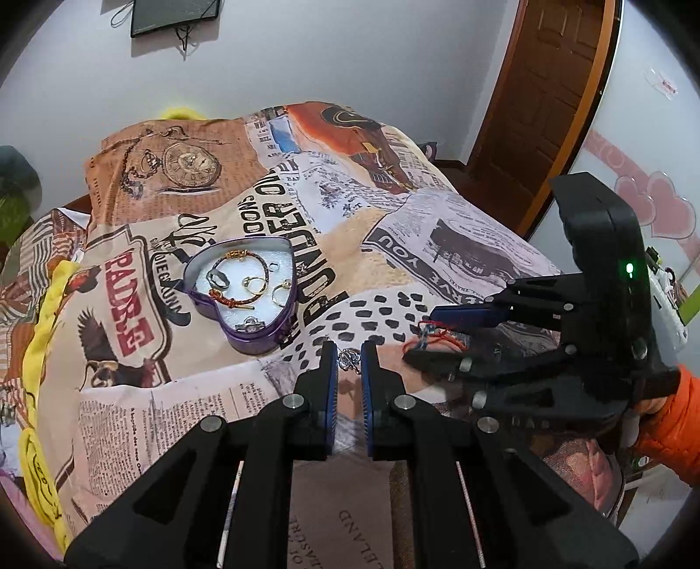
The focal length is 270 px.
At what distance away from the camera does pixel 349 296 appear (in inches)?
7.97

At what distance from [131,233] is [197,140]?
278mm

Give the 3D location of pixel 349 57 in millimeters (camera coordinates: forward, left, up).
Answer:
(1052, 10, 1180)

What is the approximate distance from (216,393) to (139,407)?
69 mm

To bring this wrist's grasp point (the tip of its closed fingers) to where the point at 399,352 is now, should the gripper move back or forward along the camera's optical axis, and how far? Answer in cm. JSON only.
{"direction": "forward", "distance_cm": 4.6}

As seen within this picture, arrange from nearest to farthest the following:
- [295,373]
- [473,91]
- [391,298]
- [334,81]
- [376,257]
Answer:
[295,373] → [391,298] → [376,257] → [334,81] → [473,91]

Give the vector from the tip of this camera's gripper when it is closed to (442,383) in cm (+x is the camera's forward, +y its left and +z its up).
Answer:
(3.0, -6.0, -3.1)

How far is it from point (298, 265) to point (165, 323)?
14.2 centimetres

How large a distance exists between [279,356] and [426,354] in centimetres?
11.2

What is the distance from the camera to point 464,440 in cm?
6.4

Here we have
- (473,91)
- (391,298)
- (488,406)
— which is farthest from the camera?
(473,91)

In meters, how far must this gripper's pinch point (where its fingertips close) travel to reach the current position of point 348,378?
0.036

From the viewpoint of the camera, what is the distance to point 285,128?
607 millimetres

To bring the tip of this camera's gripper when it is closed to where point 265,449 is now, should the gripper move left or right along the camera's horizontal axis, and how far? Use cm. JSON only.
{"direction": "left", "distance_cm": 2.2}

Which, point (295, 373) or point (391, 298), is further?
point (391, 298)

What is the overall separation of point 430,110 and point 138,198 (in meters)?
1.830

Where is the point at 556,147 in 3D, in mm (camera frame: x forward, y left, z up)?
(1200, -1334, 877)

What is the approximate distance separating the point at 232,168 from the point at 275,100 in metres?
0.924

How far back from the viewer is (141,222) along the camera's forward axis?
33.6 centimetres

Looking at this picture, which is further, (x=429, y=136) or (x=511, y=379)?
(x=429, y=136)

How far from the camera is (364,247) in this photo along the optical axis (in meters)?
0.243

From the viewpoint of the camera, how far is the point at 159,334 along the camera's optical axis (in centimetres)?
19.1

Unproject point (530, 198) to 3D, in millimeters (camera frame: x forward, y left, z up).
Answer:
(1516, -1262, 590)

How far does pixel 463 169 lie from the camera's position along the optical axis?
2.023 meters

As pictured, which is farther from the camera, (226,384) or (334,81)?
(334,81)

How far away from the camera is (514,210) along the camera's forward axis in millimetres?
1677

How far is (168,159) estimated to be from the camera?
1.260ft
